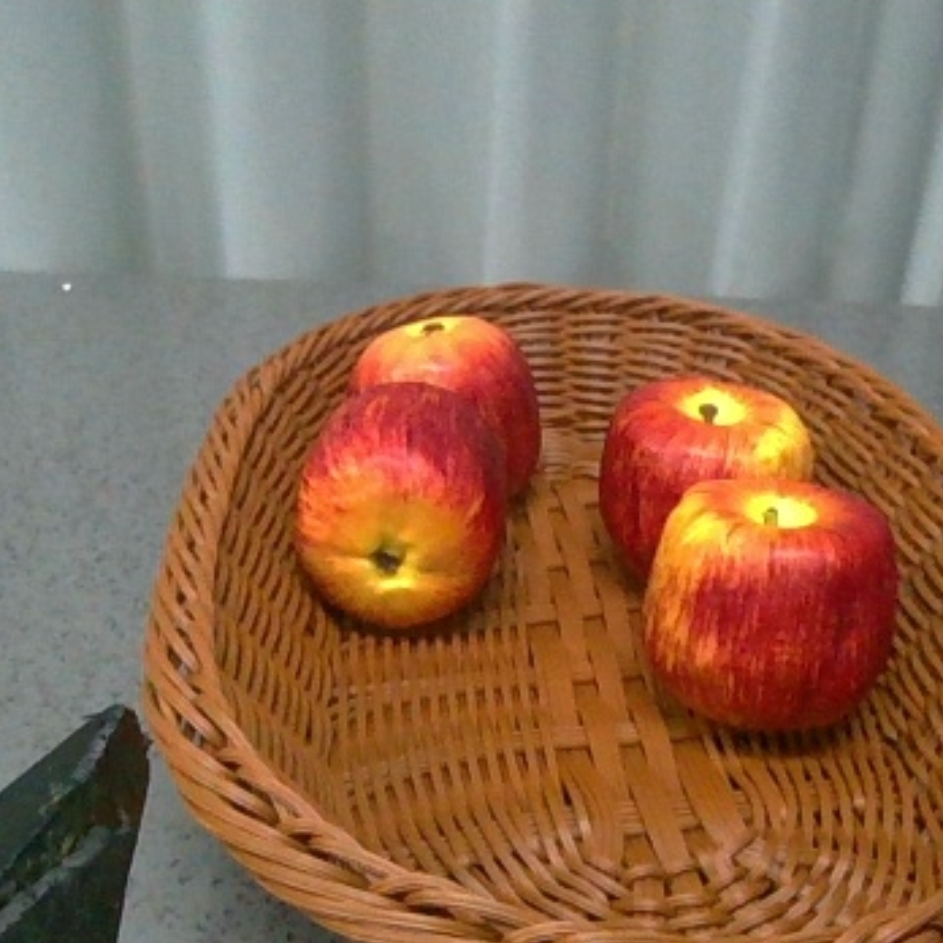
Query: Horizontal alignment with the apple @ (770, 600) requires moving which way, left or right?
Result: right
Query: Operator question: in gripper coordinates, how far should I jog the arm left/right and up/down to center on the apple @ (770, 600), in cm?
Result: right by 6.3 centimetres, down by 8.8 centimetres
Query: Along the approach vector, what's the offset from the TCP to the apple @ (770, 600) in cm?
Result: 14.3 centimetres
